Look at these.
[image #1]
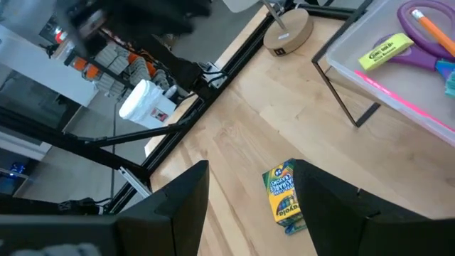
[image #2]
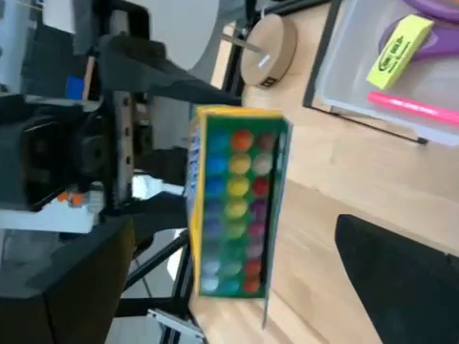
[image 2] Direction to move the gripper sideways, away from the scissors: left.
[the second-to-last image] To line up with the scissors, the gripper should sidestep right.
